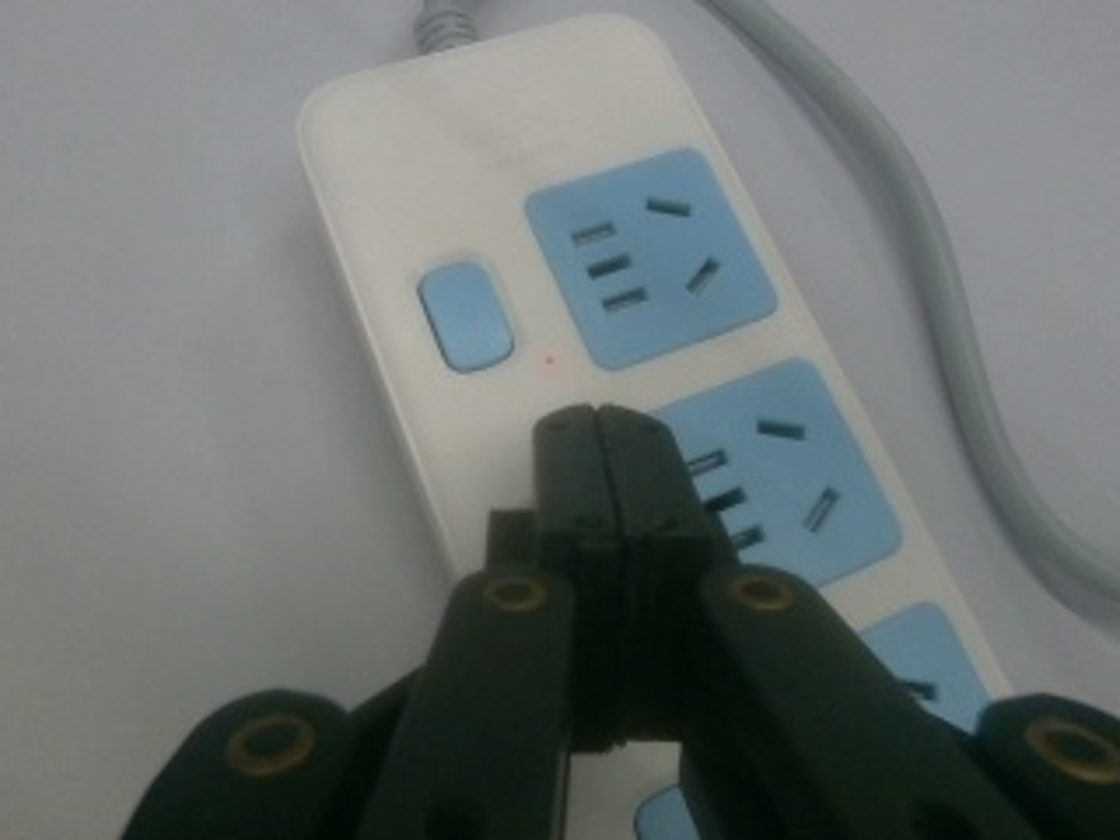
Is the blue switch at [463, 316] thinner than 30 mm across?
[A] No
[B] Yes
B
To move the white power strip at [488, 194] onto the spot where the blue switch at [463, 316] is, which way and how far in camera left/right, up/down and forward/back?
[A] left by 3 mm, then down by 21 mm, then back by 7 mm
[B] left by 3 mm, then up by 21 mm, then back by 7 mm
A
